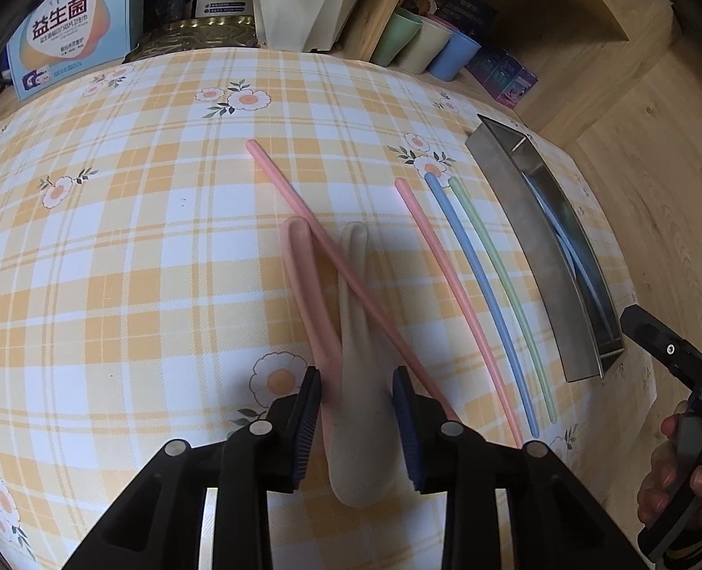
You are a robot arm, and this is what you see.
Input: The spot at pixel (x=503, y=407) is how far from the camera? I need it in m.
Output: 0.163 m
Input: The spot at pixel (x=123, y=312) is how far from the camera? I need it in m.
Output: 0.115 m
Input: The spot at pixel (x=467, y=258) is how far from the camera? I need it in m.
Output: 0.202 m
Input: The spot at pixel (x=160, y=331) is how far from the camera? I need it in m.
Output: 0.119 m
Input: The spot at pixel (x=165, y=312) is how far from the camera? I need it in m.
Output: 0.123 m
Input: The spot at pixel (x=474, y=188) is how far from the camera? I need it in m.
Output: 0.246 m
